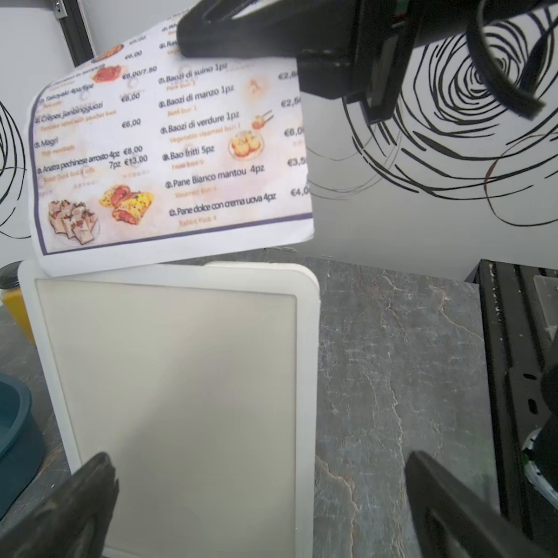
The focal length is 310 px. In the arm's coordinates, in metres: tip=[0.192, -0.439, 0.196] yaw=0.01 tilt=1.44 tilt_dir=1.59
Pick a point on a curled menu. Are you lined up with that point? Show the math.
Curled menu: at (172, 144)
Spot straight below the gripper: below the image
Error right in the image ≈ -0.034 m
Error up in the image ≈ 0.100 m
Image right, in the arm's axes = (cos(yaw), sin(yaw)) = (cos(0.01), sin(0.01)) = (1.000, 0.010)
Image up, in the arm's axes = (-sin(yaw), cos(yaw)) = (-0.010, 1.000)
Move = error right · image right + error up · image up = -0.034 · (1.000, 0.010) + 0.100 · (-0.010, 1.000) = (-0.035, 0.100) m
Goal = tip + move = (0.192, -0.439) + (-0.035, 0.100) = (0.157, -0.339) m
Distance to move = √((-0.035)² + 0.100²) = 0.106 m
Lined up (within 0.02 m)? 0.106 ≥ 0.02, so no
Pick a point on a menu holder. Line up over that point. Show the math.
Menu holder: at (172, 386)
Spot straight below the gripper: below the image
Error right in the image ≈ -0.049 m
Error up in the image ≈ 0.058 m
Image right, in the arm's axes = (cos(yaw), sin(yaw)) = (cos(0.01), sin(0.01)) = (1.000, 0.010)
Image up, in the arm's axes = (-sin(yaw), cos(yaw)) = (-0.010, 1.000)
Move = error right · image right + error up · image up = -0.049 · (1.000, 0.010) + 0.058 · (-0.010, 1.000) = (-0.050, 0.058) m
Goal = tip + move = (0.192, -0.439) + (-0.050, 0.058) = (0.142, -0.381) m
Distance to move = √((-0.050)² + 0.058²) = 0.077 m
Lined up to begin with (within 0.02 m)? 0.077 ≥ 0.02, so no
